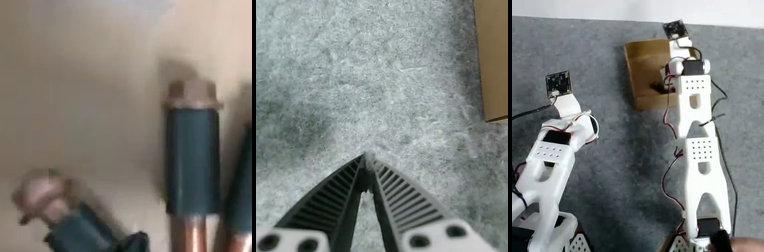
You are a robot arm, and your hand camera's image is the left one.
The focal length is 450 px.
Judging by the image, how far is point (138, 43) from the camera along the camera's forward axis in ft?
0.525

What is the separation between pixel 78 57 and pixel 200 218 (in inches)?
2.72

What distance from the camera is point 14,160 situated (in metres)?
0.156

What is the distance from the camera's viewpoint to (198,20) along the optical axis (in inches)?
6.32

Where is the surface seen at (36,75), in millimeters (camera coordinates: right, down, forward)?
(-30, -17, 160)

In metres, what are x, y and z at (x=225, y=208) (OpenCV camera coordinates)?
(0.033, 0.027, 0.143)

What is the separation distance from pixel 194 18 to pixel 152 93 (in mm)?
31

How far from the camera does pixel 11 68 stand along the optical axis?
0.526 ft

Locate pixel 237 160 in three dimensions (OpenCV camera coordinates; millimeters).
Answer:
(37, 11, 145)

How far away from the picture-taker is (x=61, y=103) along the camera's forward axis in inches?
6.22

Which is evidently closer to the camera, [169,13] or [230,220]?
[230,220]

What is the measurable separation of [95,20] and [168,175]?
60 mm

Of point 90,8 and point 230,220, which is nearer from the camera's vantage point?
point 230,220

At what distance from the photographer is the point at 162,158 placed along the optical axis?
154mm

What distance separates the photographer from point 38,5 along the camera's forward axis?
6.41 inches

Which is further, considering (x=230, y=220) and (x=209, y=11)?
(x=209, y=11)

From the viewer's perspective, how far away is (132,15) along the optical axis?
161mm

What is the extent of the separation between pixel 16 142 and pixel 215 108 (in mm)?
68

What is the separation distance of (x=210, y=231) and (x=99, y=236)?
0.038 meters

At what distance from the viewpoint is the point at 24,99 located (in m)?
0.159

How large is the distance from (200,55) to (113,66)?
0.031 metres
